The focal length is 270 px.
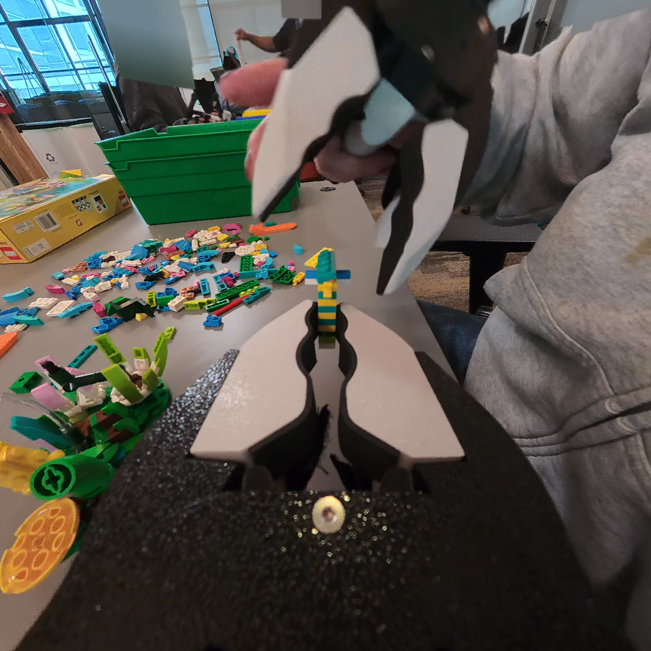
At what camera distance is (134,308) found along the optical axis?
283mm

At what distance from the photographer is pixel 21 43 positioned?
12.178 feet

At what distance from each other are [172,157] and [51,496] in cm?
47.2

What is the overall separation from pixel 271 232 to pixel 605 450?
16.90 inches

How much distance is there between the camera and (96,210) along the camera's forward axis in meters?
0.517

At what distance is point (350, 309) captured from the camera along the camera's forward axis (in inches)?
4.74

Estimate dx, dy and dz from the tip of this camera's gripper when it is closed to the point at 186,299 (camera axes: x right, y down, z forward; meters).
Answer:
(-0.155, -0.019, 0.160)

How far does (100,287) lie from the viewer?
0.329 m

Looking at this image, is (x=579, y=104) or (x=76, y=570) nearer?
(x=76, y=570)

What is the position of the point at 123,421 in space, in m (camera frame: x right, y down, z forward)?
(-0.118, 0.056, 0.160)

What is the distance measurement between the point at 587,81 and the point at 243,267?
1.134ft

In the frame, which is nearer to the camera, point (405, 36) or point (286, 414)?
point (286, 414)

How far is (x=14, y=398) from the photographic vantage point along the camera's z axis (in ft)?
0.702

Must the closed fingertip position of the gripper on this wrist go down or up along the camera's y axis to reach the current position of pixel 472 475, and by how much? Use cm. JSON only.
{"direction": "down", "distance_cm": 4.2}

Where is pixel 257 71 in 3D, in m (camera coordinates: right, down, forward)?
(-0.034, -0.129, 0.139)

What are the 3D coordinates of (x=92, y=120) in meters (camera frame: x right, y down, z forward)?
(-2.802, -2.459, 3.283)

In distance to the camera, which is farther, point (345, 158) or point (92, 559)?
point (345, 158)

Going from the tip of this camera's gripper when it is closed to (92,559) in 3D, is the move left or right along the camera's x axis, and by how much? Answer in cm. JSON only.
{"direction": "left", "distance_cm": 4.1}

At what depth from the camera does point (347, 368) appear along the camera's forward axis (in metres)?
0.104

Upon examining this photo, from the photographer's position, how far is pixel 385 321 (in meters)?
0.257

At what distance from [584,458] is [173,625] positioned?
19.0 centimetres

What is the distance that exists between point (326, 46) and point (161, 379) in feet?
0.763

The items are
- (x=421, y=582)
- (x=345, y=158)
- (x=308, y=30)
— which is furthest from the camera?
(x=345, y=158)

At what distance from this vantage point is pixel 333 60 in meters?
0.111

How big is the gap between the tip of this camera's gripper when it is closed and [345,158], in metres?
0.106

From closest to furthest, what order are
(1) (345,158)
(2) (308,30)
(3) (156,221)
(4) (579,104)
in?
(2) (308,30) → (1) (345,158) → (4) (579,104) → (3) (156,221)

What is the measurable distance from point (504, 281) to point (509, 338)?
2.29 inches
